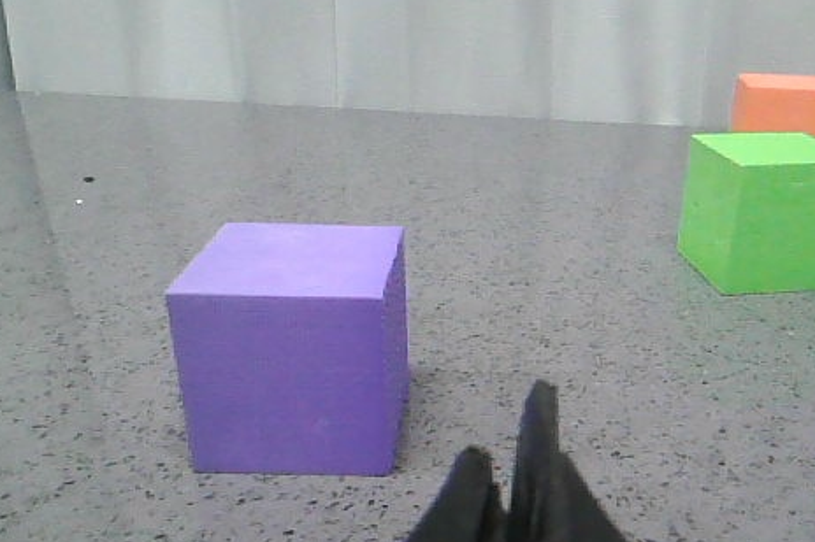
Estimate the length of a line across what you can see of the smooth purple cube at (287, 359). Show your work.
True span ≈ 8.2 cm
Edges: (287, 223), (287, 472)
Span in the image = 472 − 223 = 249 px
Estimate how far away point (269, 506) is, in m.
0.247
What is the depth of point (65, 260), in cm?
41.3
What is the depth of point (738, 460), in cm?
27.7
